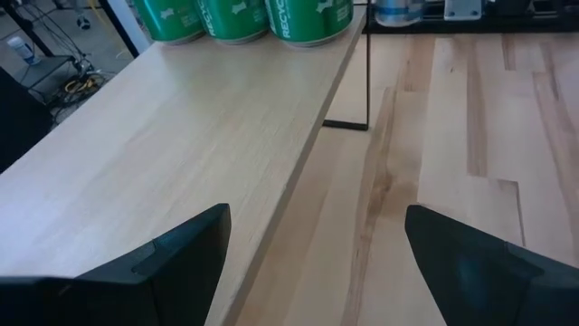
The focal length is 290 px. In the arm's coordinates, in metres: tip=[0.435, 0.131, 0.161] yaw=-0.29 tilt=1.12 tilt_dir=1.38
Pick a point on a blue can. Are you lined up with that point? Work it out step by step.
Blue can: pixel (399, 13)
Going straight down, the gripper lands: below the picture
Error right in the picture ≈ 0.098 m
Error up in the picture ≈ 0.271 m
Picture right, in the arm's axes = (cos(yaw), sin(yaw)) = (cos(-0.29), sin(-0.29)) = (0.958, -0.286)
Picture up, in the arm's axes = (-sin(yaw), cos(yaw)) = (0.286, 0.958)
Move = error right × picture right + error up × picture up = 0.098 × (0.958, -0.286) + 0.271 × (0.286, 0.958) = (0.171, 0.232) m
New position = tip + move = (0.435, 0.131) + (0.171, 0.232) = (0.606, 0.363) m
Length of the move = √(0.171² + 0.232²) = 0.288 m
Lined up (within 0.02 m)? 0.288 ≥ 0.02, so no
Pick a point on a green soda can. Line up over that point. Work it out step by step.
Green soda can: pixel (233, 17)
Going straight down, the gripper lands: below the picture
Error right in the picture ≈ -0.053 m
Error up in the picture ≈ 0.177 m
Picture right, in the arm's axes = (cos(yaw), sin(yaw)) = (cos(-0.29), sin(-0.29)) = (0.958, -0.286)
Picture up, in the arm's axes = (-sin(yaw), cos(yaw)) = (0.286, 0.958)
Move = error right × picture right + error up × picture up = -0.053 × (0.958, -0.286) + 0.177 × (0.286, 0.958) = (0.000, 0.185) m
New position = tip + move = (0.435, 0.131) + (0.000, 0.185) = (0.435, 0.316) m
Length of the move = √(0.000² + 0.185²) = 0.185 m
Lined up already (within 0.02 m)? 0.185 ≥ 0.02, so no
